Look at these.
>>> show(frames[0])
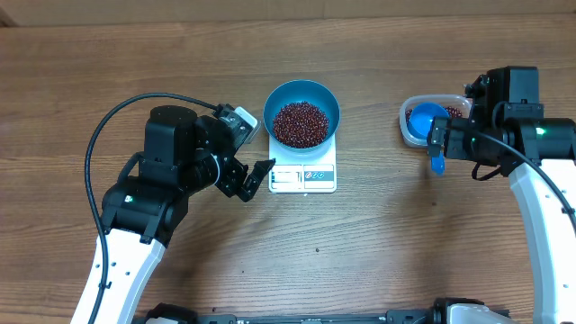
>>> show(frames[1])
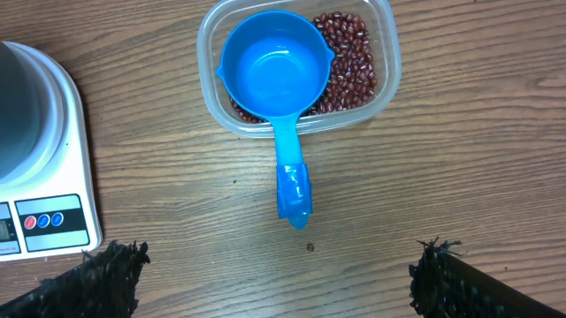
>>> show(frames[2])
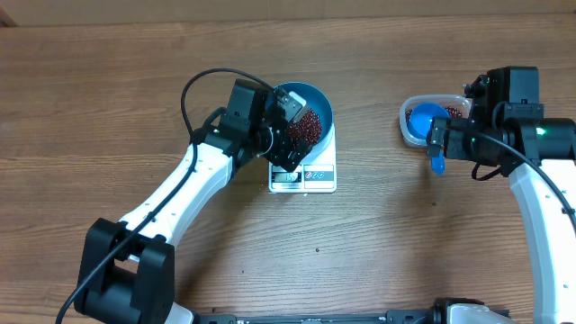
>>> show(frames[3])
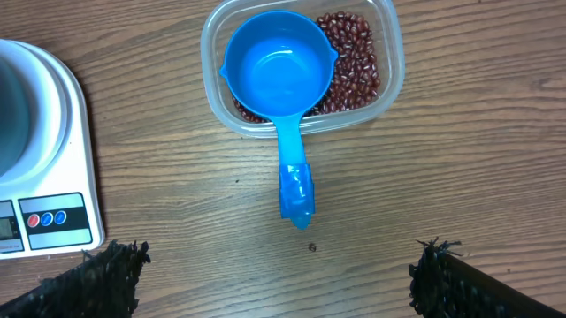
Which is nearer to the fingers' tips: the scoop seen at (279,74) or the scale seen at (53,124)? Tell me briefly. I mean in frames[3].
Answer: The scoop.
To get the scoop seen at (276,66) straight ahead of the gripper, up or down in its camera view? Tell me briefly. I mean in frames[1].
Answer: Head up to aim at the scoop seen at (276,66).
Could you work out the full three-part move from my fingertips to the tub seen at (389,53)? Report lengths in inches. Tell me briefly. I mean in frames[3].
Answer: The tub seen at (389,53) is 3.5 inches to the right, 2.0 inches up and 7.0 inches forward.
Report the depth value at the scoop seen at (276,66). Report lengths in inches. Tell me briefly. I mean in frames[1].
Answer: Close to 10.5 inches.
